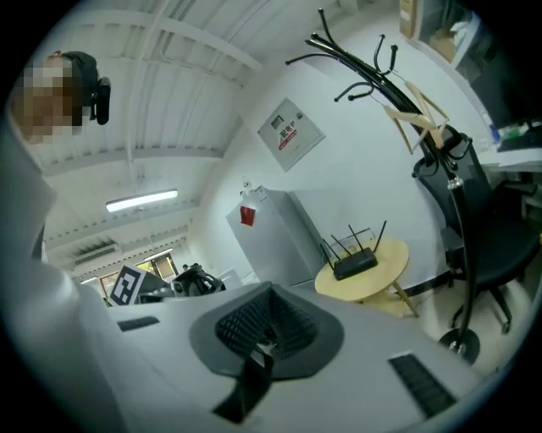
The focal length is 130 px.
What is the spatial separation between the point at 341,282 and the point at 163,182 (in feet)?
9.592

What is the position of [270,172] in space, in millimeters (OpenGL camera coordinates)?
(8, 461, -1390)

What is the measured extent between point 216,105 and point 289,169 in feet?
4.599

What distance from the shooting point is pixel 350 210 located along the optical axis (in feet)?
2.965

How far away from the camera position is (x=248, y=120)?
130.7 cm

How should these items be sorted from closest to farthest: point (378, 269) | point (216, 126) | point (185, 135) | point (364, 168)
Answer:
point (378, 269) < point (364, 168) < point (185, 135) < point (216, 126)

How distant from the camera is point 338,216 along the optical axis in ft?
3.195

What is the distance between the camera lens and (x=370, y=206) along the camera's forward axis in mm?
803

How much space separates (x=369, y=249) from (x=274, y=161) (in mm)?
1105

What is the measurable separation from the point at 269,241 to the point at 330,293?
59.2cm

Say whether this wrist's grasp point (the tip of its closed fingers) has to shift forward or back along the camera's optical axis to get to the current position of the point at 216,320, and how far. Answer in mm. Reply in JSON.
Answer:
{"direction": "back", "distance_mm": 57}

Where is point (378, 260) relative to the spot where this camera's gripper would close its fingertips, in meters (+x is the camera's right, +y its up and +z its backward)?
(0.607, -0.209, -0.449)

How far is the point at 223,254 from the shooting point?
2.846m

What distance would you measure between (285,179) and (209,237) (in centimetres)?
275.0

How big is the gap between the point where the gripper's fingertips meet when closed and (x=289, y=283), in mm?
1045

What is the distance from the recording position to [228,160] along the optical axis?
1.957 metres

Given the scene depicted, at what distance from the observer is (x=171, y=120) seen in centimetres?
115.3

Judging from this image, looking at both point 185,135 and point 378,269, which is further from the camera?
point 185,135

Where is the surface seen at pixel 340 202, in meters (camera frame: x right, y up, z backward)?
(0.563, 0.091, -0.942)

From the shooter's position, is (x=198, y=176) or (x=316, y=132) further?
(x=198, y=176)

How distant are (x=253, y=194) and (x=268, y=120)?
83.6cm

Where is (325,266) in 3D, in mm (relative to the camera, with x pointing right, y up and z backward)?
(431, -411, -895)

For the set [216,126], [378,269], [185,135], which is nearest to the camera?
[378,269]

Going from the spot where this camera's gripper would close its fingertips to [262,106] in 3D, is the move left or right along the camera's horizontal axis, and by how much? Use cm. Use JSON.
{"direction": "left", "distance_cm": 6.8}

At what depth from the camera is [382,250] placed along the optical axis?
0.604m

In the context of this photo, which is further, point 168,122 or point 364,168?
point 168,122

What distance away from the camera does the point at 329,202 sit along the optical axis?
99.5 cm
